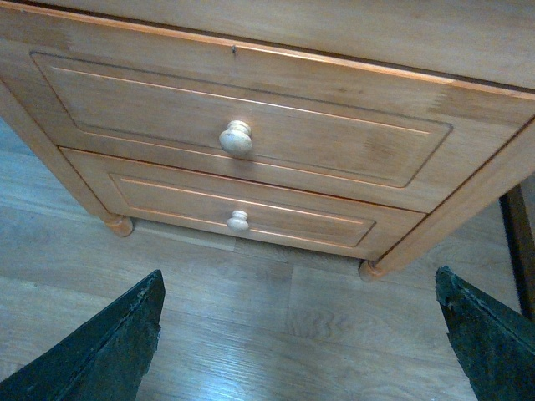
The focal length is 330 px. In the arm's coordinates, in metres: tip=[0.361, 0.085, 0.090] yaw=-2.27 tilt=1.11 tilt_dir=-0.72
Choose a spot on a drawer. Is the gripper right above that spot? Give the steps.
Drawer: at (179, 196)
Where the gripper would land: (258, 392)
Error right in the picture ≈ -0.101 m
Error up in the picture ≈ 0.179 m
Picture right, in the arm's axes = (cos(yaw), sin(yaw)) = (cos(-2.27), sin(-2.27)) = (-0.644, -0.765)
Picture up, in the arm's axes = (-sin(yaw), cos(yaw)) = (0.765, -0.644)
Move = error right × picture right + error up × picture up = -0.101 × (-0.644, -0.765) + 0.179 × (0.765, -0.644) = (0.202, -0.038) m
Target = tip + move = (0.361, 0.085) + (0.202, -0.038) = (0.563, 0.047) m
Length of the move = √(0.202² + (-0.038)²) = 0.206 m
Lined up (within 0.02 m)? 0.206 ≥ 0.02, so no
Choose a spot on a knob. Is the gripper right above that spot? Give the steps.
Knob: at (235, 139)
Where the gripper would land: (258, 392)
Error right in the picture ≈ -0.029 m
Error up in the picture ≈ 0.136 m
Picture right, in the arm's axes = (cos(yaw), sin(yaw)) = (cos(-2.27), sin(-2.27)) = (-0.644, -0.765)
Picture up, in the arm's axes = (-sin(yaw), cos(yaw)) = (0.765, -0.644)
Move = error right × picture right + error up × picture up = -0.029 × (-0.644, -0.765) + 0.136 × (0.765, -0.644) = (0.123, -0.065) m
Target = tip + move = (0.361, 0.085) + (0.123, -0.065) = (0.484, 0.020) m
Length of the move = √(0.123² + (-0.065)²) = 0.139 m
Lined up (within 0.02 m)? 0.139 ≥ 0.02, so no
